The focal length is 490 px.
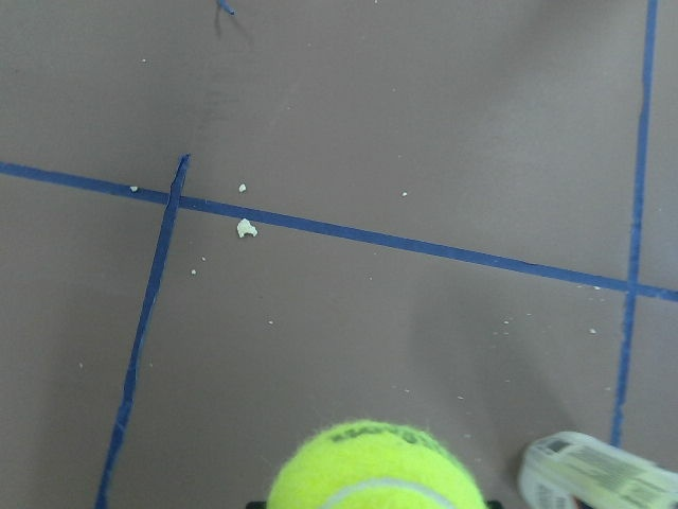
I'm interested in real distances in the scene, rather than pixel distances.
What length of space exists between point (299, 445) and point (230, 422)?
5.7cm

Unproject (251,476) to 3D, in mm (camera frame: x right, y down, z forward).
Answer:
(-68, 172, 383)

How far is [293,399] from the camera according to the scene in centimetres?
39.3

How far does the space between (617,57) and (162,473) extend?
53.6 cm

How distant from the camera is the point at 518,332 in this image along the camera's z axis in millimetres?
419

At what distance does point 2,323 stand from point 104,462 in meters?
0.132

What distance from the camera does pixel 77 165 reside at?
1.299ft

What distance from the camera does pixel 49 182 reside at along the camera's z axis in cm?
39.2

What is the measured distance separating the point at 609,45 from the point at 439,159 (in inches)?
8.04

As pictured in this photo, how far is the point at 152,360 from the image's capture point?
1.263ft

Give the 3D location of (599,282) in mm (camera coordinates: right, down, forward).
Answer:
(229, 23, 432)

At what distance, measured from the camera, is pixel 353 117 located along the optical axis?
0.425 m

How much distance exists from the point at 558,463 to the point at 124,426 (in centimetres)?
32.6

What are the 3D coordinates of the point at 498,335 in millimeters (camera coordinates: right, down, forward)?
(135, 67, 417)

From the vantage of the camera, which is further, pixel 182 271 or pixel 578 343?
pixel 578 343

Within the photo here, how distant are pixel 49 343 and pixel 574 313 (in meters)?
0.431

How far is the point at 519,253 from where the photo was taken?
1.401 feet

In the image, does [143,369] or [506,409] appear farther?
[506,409]

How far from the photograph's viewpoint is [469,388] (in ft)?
1.343

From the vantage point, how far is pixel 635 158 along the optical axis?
1.474ft

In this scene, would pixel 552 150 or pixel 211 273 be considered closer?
pixel 211 273
